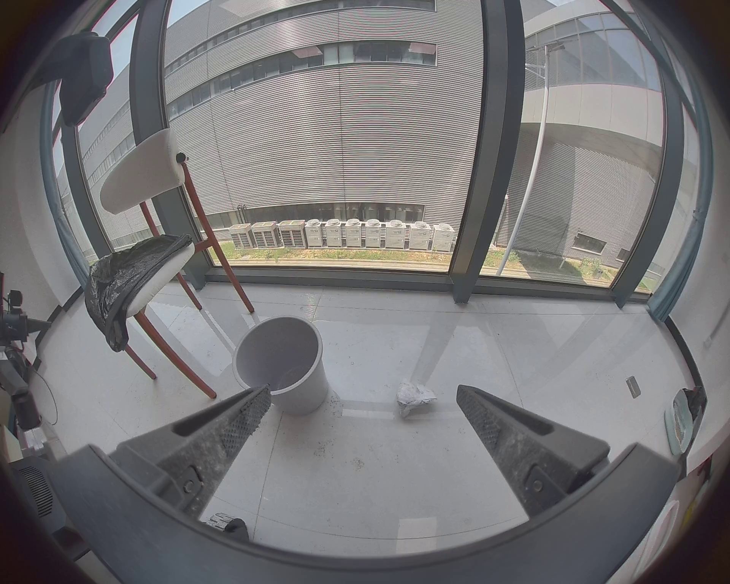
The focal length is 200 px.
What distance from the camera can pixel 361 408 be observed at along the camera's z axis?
0.538 meters

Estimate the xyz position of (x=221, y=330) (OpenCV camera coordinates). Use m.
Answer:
(-0.623, 0.163, 0.746)

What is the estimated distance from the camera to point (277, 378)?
58.0cm

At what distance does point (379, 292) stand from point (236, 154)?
89.3 centimetres

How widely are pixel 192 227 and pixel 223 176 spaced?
0.365m

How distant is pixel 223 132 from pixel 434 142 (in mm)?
855

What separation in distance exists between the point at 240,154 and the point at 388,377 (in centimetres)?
104.6

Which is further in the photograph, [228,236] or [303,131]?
[228,236]

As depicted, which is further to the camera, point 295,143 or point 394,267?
point 394,267

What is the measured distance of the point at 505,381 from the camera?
56.5cm

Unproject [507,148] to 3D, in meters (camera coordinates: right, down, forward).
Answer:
(0.431, -0.437, 0.432)

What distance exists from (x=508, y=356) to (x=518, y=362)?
4.4cm

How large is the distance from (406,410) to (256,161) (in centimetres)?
105.3

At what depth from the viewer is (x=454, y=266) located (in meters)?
0.851

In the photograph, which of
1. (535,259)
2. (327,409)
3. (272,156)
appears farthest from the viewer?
(535,259)

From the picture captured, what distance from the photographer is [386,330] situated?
758mm

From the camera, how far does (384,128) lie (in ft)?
1.901

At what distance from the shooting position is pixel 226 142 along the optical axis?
60.8cm

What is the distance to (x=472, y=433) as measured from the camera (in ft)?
1.500

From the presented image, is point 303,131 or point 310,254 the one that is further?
point 310,254

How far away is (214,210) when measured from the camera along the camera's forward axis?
81.4cm

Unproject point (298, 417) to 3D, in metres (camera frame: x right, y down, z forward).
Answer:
(-0.196, 0.367, 0.514)

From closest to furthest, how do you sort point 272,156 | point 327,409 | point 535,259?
point 327,409 → point 272,156 → point 535,259
